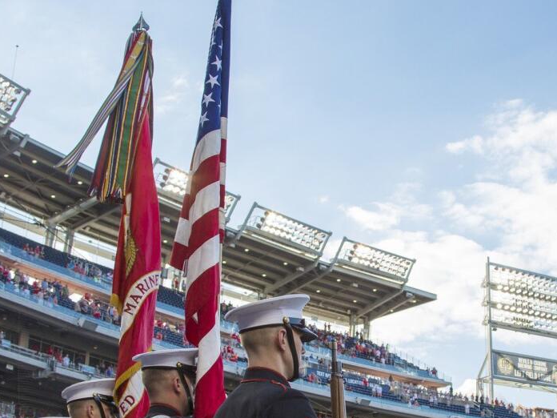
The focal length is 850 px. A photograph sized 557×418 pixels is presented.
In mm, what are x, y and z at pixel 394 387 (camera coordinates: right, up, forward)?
(6799, -10444, 49119)

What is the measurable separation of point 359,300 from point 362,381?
857cm

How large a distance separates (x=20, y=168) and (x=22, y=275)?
17.1 feet

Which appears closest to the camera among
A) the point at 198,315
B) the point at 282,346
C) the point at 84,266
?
the point at 282,346

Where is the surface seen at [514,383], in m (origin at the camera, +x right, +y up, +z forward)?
(16.57, -12.32, 58.11)

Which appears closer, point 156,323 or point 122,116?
point 122,116

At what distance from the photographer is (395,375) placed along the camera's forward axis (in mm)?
53842

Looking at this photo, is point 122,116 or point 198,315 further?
point 122,116

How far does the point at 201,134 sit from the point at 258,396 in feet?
12.5

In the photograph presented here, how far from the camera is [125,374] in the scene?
663 cm

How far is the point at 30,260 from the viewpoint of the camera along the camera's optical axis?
3900cm

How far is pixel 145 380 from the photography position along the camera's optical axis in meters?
5.02

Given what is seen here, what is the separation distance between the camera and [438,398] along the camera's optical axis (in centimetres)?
5052

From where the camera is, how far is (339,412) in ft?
14.0

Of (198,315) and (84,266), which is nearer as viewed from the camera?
(198,315)

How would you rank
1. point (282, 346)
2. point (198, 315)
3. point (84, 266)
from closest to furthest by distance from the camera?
point (282, 346) → point (198, 315) → point (84, 266)

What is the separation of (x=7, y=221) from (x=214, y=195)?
38064 millimetres

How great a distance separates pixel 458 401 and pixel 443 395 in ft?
3.20

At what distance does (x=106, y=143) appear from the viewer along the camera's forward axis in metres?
8.05

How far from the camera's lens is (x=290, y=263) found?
4934cm

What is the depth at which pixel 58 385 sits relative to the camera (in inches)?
1427

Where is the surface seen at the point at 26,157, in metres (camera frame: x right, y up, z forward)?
(-10.73, 2.16, 38.52)

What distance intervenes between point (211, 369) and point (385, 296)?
48598 millimetres
